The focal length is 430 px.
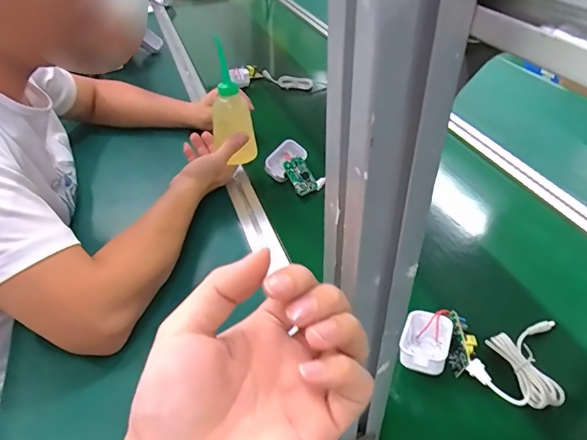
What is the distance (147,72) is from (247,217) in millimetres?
850

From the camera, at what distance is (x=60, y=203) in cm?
60.7

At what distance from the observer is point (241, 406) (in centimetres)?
20.3

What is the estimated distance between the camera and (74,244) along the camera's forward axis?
0.463m

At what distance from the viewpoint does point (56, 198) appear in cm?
60.3

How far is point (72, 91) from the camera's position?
0.807m

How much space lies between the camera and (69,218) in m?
0.632

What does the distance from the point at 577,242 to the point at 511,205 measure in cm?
10.0

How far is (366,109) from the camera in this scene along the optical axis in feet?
0.549

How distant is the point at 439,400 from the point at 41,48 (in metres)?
0.722

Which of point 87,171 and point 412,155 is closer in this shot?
point 412,155

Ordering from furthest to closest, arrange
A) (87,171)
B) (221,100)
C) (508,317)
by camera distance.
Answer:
(87,171), (221,100), (508,317)

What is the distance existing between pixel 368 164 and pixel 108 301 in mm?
364

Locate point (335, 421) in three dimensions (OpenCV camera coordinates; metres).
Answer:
(0.019, 0.093, 0.199)

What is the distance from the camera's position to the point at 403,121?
17.2cm

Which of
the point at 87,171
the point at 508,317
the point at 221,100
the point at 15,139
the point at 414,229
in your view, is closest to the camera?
the point at 414,229

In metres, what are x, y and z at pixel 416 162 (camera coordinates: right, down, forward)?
(0.054, -0.025, 0.188)

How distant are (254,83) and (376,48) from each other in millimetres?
953

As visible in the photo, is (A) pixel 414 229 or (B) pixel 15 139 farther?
(B) pixel 15 139

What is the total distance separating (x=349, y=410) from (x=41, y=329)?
378 millimetres

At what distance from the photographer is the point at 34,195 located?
45.7cm

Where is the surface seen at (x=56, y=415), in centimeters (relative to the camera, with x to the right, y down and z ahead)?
(-24.6, 20.3, 44.5)

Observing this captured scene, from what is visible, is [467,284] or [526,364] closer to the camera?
[526,364]
